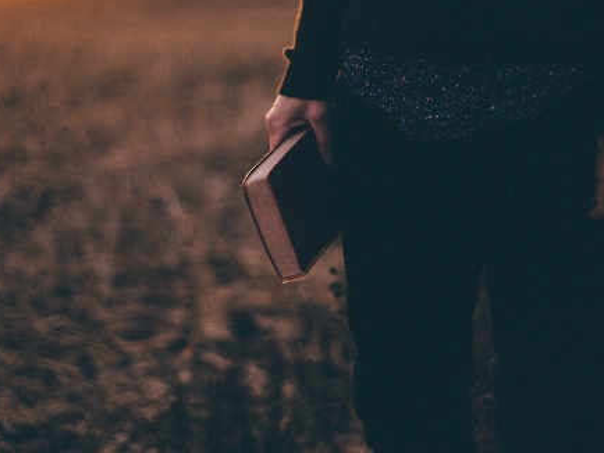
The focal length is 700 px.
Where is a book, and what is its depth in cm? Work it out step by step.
Position in the image: (294, 204)
Edge pixels: (291, 134), (295, 279)
Size in pixels = sqrt((295 - 291)**2 + (279 - 134)**2) = 145 px
True size ~ 19.0 cm
Distance = focal length * true size / size in pixels = 700 * 19.0 / 145 = 91.7 cm
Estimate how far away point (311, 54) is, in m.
0.909
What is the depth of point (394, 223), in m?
0.842
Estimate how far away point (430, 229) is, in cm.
82.5
